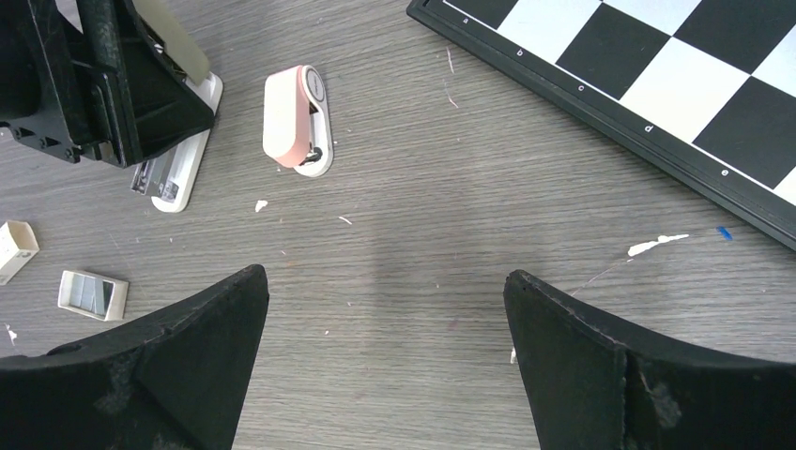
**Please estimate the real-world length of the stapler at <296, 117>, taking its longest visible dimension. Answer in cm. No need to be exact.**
6 centimeters

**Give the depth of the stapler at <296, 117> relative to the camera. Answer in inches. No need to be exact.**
9 inches

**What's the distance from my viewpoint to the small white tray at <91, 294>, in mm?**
306 millimeters

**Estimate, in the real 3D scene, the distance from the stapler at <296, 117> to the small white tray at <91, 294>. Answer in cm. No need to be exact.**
22 centimeters

